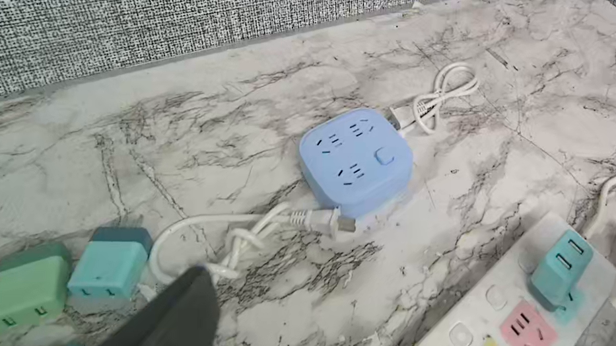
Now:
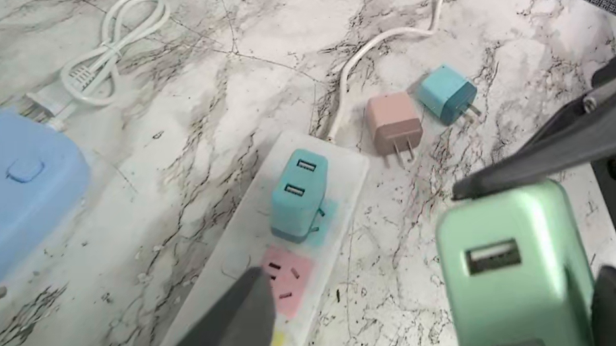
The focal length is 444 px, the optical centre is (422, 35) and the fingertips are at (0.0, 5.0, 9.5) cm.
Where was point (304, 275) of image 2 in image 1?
[546, 341]
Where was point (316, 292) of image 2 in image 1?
out of view
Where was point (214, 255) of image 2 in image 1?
[482, 283]
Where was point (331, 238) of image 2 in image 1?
[575, 324]
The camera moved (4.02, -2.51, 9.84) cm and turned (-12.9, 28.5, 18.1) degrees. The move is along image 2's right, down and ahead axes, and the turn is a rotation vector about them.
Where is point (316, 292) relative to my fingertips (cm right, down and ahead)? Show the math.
In image 1: out of view, so can't triangulate
Estimated depth: about 28.4 cm
Right of the camera: about -6.8 cm
Down from the camera: about 15.4 cm
From the fingertips = (right, down, depth) - fingertips = (-6.8, 15.4, 28.4) - (0.0, 5.0, 9.5) = (-6.8, 10.4, 18.9) cm
Between the fingers? no
